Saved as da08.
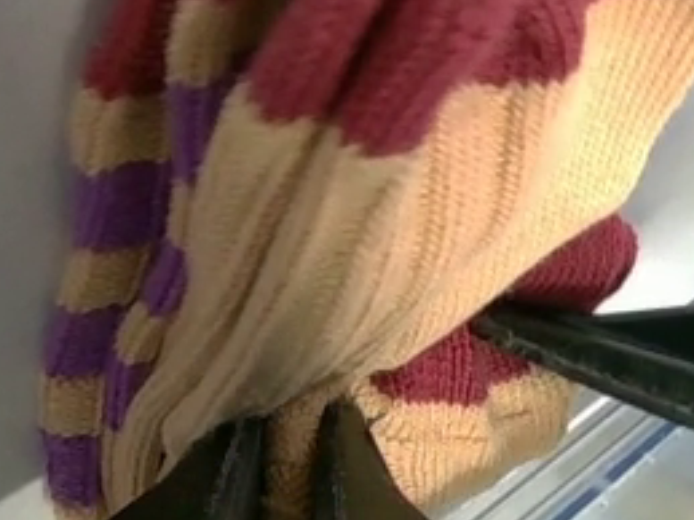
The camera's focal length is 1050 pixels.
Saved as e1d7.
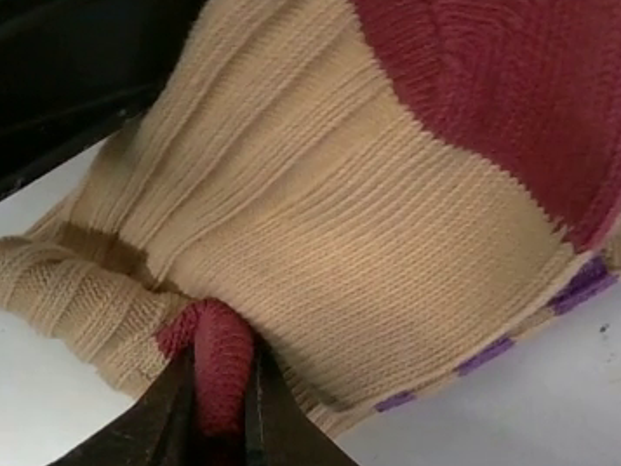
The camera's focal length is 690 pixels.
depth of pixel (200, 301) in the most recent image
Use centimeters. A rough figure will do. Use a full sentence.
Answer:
The distance between the lens and pixel (200, 301) in the most recent image is 14 centimeters.
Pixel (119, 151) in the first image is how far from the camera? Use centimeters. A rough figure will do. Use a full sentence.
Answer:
Along the camera's viewing axis, pixel (119, 151) in the first image is 11 centimeters out.
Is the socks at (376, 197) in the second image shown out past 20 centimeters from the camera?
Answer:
no
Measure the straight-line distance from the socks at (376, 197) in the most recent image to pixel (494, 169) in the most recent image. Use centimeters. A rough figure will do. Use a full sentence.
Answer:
distance from the socks at (376, 197) in the most recent image to pixel (494, 169) in the most recent image is roughly 2 centimeters
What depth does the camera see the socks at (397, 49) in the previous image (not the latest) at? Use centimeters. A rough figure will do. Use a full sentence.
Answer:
The distance from the camera to the socks at (397, 49) in the previous image (not the latest) is 10 centimeters.
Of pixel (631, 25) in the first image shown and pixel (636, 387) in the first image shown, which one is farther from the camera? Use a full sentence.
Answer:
Depth comparison of pixel (636, 387) in the first image shown and pixel (631, 25) in the first image shown: the farther is pixel (636, 387) in the first image shown.
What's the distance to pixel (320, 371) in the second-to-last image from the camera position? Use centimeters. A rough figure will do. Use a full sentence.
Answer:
The estimated depth of pixel (320, 371) in the second-to-last image from the camera is 12 centimeters.
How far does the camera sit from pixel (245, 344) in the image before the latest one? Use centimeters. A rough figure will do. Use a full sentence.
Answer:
From the lens, pixel (245, 344) in the image before the latest one is about 12 centimeters away.
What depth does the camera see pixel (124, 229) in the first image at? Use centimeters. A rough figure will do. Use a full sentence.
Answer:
From where the picture was taken, pixel (124, 229) in the first image is about 12 centimeters away.
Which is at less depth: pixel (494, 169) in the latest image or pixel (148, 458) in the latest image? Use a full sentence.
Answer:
Of pixel (494, 169) in the latest image and pixel (148, 458) in the latest image, the one in front from the camera's view is pixel (148, 458) in the latest image.
